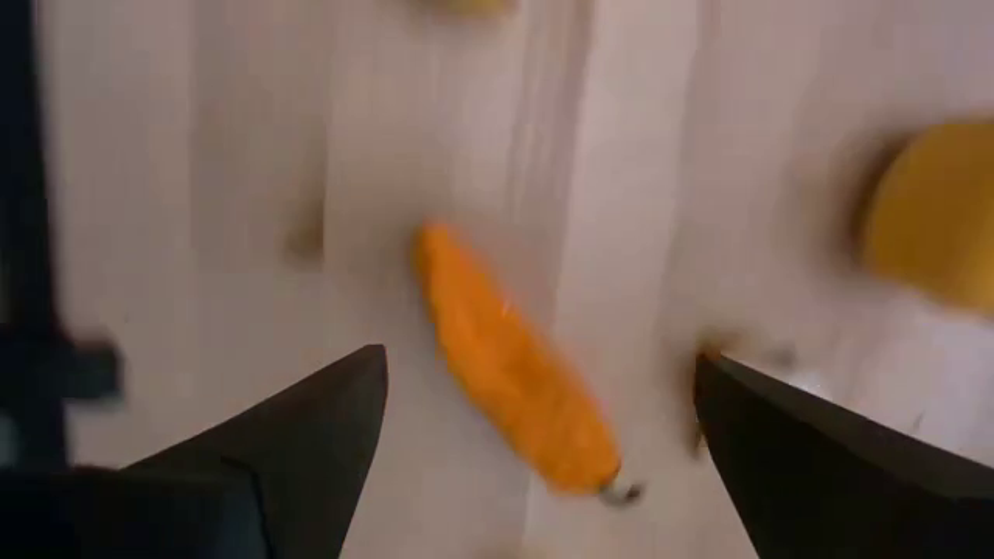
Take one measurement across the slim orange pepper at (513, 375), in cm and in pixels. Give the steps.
Real size ~ 3.6 cm
Edges: (477, 405), (551, 345)
Size in the image = sqrt((551 - 477)**2 + (405 - 345)**2) = 95 px
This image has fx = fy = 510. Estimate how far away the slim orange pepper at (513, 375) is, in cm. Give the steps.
Distance from the camera = focal length * real size / size in the image = 510 * 3.6 / 95 = 19.3 cm
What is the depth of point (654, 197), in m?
0.207
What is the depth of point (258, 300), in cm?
19.3
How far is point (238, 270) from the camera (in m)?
0.190
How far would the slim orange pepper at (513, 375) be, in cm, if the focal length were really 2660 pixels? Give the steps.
Distance from the camera = focal length * real size / size in the image = 2660 * 3.6 / 95 = 100.8 cm
